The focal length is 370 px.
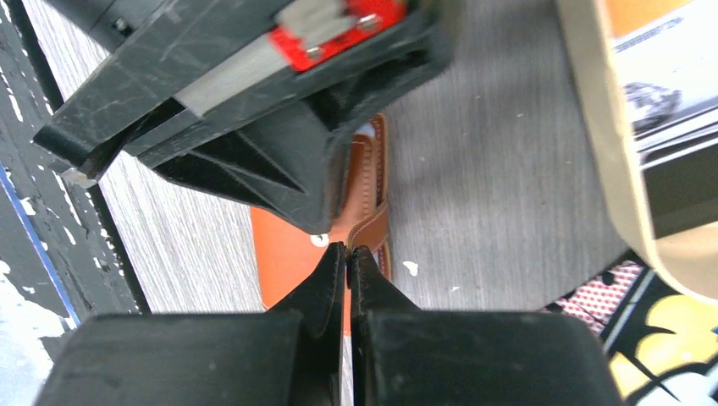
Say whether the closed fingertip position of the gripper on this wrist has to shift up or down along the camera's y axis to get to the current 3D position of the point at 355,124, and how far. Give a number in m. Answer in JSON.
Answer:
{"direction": "up", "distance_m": 0.037}

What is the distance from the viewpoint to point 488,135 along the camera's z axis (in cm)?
17.5

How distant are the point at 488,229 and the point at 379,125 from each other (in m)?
0.080

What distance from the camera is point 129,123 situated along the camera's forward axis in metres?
0.076

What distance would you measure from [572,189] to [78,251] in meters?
0.312

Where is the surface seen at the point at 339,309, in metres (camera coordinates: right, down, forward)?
(-0.003, 0.023, 0.083)

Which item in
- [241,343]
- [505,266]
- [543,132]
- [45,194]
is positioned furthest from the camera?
[45,194]

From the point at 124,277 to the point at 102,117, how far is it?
0.221 m

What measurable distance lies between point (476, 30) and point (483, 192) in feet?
0.248

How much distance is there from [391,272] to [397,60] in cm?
15.7

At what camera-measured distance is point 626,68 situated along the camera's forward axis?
13.6 centimetres

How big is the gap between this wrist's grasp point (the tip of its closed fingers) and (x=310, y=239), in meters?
0.027

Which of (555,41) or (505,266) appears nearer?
(555,41)

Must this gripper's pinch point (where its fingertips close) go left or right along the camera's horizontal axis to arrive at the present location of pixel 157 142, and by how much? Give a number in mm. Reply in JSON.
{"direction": "left", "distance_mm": 50}

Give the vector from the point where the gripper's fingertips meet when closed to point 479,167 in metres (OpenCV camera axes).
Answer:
(0.065, -0.038, 0.032)

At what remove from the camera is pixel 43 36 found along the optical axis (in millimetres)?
203

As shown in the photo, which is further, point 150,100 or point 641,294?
point 641,294

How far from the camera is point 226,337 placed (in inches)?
1.28

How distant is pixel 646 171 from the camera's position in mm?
139

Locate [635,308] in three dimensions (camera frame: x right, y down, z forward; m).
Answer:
(0.135, 0.049, 0.175)

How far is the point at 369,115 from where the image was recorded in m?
0.078

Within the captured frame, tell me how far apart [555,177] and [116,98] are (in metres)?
0.177

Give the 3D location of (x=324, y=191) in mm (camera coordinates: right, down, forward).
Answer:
(-10, -6, 129)

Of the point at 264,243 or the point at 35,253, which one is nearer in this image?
the point at 264,243

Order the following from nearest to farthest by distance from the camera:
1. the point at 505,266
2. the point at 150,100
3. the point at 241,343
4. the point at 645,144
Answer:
1. the point at 241,343
2. the point at 150,100
3. the point at 645,144
4. the point at 505,266

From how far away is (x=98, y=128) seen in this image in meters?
0.080

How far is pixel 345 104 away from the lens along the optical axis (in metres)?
0.087
